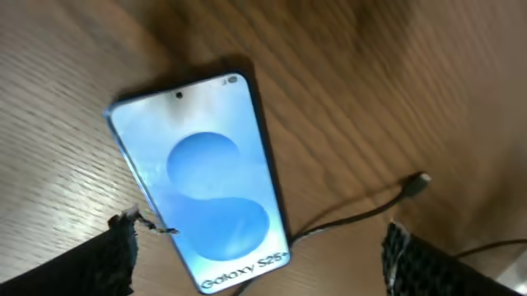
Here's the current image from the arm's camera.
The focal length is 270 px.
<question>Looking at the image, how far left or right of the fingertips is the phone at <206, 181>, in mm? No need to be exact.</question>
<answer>Around 35 mm to the left.</answer>
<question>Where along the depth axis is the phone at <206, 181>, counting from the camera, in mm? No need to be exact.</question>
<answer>163 mm.</answer>
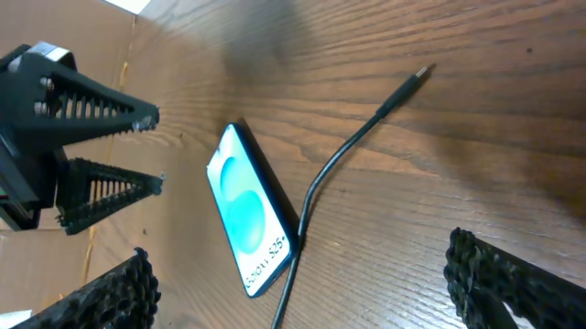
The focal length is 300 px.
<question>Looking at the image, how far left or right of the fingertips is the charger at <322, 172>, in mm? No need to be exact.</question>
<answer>Around 22 mm to the right.</answer>
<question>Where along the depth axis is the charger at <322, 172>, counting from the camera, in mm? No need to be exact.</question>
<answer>207 mm.</answer>
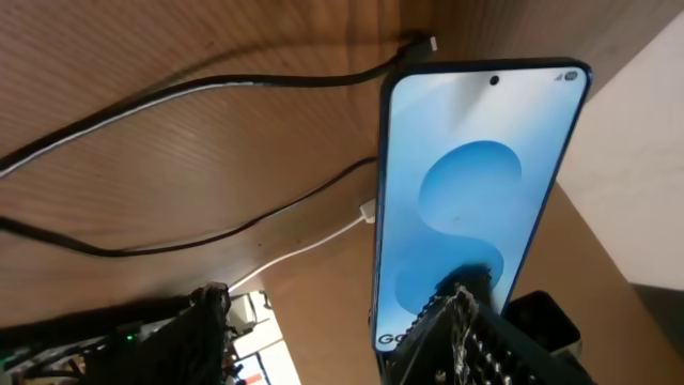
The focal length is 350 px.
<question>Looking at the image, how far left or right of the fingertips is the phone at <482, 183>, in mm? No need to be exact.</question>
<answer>Around 55 mm to the right.</answer>
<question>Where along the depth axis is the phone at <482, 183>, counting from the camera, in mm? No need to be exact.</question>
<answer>137 mm.</answer>
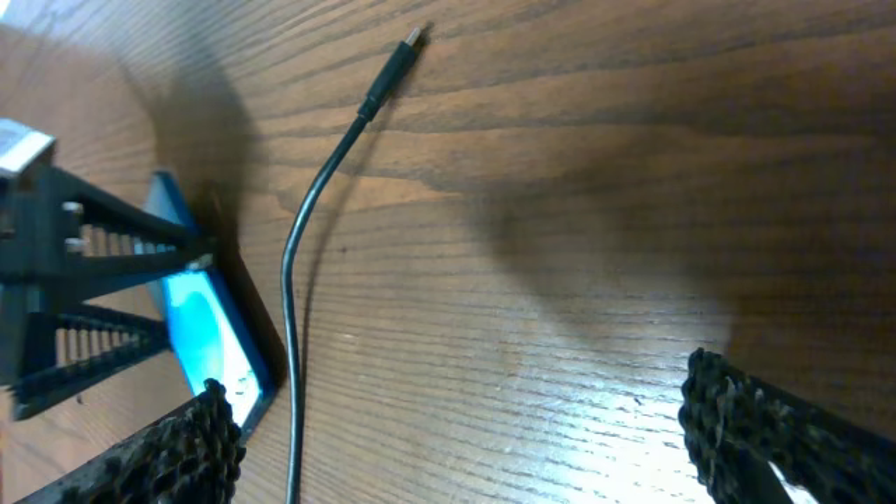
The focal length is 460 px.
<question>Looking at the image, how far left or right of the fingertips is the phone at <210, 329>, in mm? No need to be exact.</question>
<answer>Around 122 mm to the left.</answer>
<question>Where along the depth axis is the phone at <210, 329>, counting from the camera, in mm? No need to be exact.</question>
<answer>236 mm.</answer>
